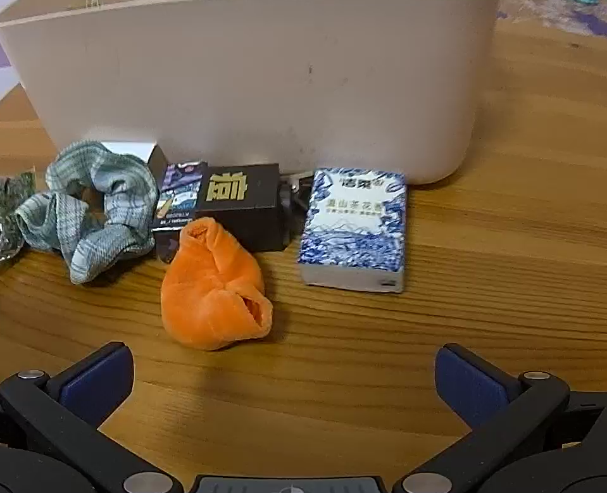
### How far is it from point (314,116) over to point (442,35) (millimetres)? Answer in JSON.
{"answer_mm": 72}

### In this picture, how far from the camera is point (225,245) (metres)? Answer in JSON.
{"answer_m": 0.205}

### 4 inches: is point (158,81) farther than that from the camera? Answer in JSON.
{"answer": true}

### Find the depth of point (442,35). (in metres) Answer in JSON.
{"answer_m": 0.174}

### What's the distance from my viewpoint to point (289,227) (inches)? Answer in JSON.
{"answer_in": 9.1}

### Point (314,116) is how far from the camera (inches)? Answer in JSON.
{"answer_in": 8.5}

